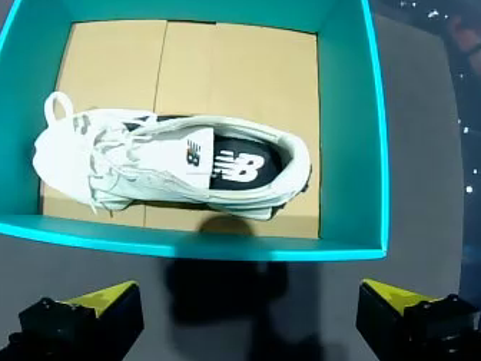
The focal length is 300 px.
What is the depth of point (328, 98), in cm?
35.3
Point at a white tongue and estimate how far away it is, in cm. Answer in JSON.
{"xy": [183, 152], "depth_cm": 25.4}
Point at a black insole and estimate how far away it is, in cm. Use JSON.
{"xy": [245, 164], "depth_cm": 30.5}
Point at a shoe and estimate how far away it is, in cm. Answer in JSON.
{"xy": [108, 159], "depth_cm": 24.4}
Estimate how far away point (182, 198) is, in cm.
25.3
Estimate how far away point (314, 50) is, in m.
0.390
